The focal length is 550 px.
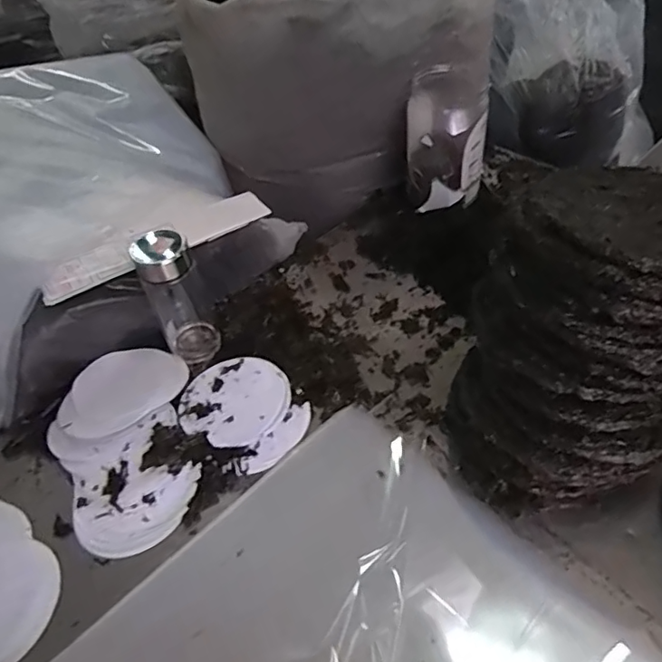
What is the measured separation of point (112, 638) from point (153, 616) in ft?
0.12

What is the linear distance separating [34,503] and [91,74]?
1.01 meters

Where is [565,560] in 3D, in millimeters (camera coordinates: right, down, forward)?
(222, 215, 527)

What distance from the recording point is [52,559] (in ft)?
1.87

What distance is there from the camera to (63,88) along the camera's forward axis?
120.9 centimetres

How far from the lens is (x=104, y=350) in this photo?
0.73 metres

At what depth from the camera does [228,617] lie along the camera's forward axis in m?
0.51

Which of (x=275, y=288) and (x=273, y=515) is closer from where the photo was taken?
(x=273, y=515)

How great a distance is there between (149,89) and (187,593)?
3.385 ft

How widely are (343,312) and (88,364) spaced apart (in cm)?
34.0

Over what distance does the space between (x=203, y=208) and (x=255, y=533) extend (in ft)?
1.47

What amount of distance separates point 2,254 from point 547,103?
949 mm

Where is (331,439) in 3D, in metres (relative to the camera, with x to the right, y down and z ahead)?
(0.002, 0.119, 0.619)

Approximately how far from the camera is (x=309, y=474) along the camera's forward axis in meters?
0.59

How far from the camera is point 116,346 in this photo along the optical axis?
0.73 meters

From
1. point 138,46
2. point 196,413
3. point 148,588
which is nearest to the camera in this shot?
point 148,588

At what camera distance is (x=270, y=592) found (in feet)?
1.73

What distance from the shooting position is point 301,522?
1.846 ft

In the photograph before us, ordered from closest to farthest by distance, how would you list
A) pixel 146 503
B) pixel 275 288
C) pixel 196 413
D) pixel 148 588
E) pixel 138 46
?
pixel 148 588, pixel 146 503, pixel 196 413, pixel 275 288, pixel 138 46

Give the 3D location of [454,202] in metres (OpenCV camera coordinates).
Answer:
(0.202, -0.211, 0.880)

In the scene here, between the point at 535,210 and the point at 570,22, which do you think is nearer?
the point at 535,210

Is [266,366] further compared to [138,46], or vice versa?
[138,46]

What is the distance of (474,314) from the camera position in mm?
555
